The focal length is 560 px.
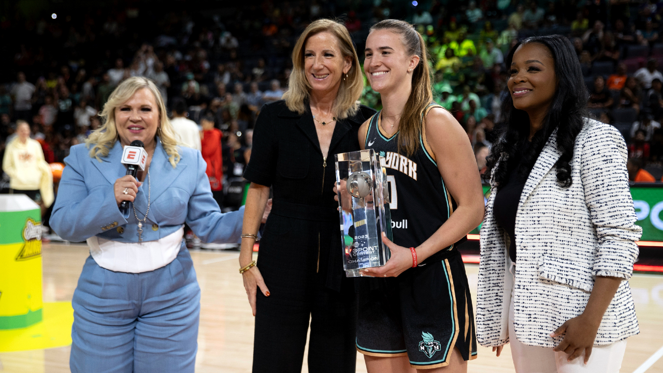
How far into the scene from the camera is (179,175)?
7.68 feet

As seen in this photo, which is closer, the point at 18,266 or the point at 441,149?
the point at 441,149

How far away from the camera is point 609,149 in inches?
60.9

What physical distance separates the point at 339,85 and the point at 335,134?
0.23 meters

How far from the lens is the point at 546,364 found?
1700 mm

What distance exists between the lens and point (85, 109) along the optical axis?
42.4ft

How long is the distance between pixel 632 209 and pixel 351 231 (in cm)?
81

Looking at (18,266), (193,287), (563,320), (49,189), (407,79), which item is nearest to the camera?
(563,320)

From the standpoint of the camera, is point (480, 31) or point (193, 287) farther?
point (480, 31)

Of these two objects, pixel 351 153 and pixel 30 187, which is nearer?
pixel 351 153

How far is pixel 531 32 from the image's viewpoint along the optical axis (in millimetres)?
10516

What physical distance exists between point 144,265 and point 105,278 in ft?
0.49

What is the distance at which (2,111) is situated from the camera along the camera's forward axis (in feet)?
47.5

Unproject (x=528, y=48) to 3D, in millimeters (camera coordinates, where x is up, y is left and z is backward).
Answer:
(421, -603, -1717)

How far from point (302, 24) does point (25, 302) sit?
11493mm

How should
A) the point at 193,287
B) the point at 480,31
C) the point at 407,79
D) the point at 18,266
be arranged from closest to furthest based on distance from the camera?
the point at 407,79, the point at 193,287, the point at 18,266, the point at 480,31

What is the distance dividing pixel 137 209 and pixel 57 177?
328 inches

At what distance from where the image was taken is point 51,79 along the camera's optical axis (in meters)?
15.2

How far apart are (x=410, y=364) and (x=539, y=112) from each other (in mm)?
899

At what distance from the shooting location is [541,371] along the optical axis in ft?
5.62

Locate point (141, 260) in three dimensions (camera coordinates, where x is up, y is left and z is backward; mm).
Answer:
(-294, 752, -2217)

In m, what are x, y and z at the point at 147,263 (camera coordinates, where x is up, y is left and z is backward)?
(-0.30, 0.73, -2.22)

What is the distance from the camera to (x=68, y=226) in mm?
2129
